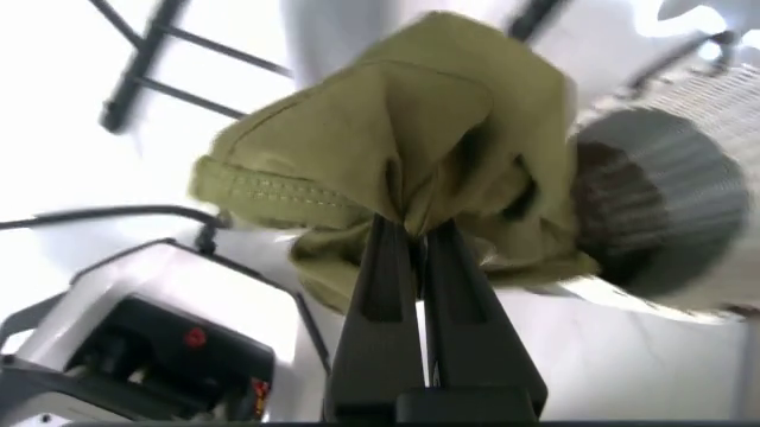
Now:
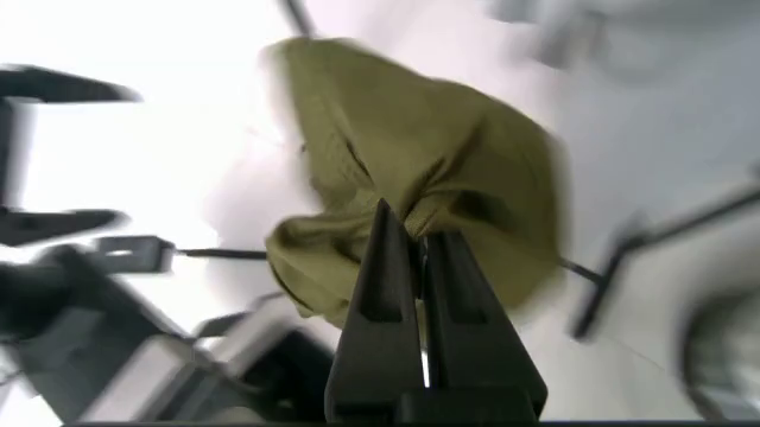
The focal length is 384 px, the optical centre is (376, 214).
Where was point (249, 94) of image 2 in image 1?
out of view
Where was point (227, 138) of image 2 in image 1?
out of view
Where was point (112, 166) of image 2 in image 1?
out of view
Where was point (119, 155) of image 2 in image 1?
out of view
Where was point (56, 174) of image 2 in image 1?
out of view
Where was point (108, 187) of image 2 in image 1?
out of view
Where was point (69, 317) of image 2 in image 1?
out of view
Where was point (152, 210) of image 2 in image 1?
out of view
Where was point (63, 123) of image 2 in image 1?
out of view
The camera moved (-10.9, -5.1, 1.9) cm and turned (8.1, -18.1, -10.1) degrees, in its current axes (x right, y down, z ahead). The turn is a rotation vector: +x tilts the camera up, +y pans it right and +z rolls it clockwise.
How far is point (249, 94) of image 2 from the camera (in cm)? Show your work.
Match in image 1: out of view, so can't triangulate
Estimated depth ≈ 115.7 cm
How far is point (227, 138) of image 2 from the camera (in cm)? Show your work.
Match in image 1: out of view, so can't triangulate
Estimated depth ≈ 112.5 cm
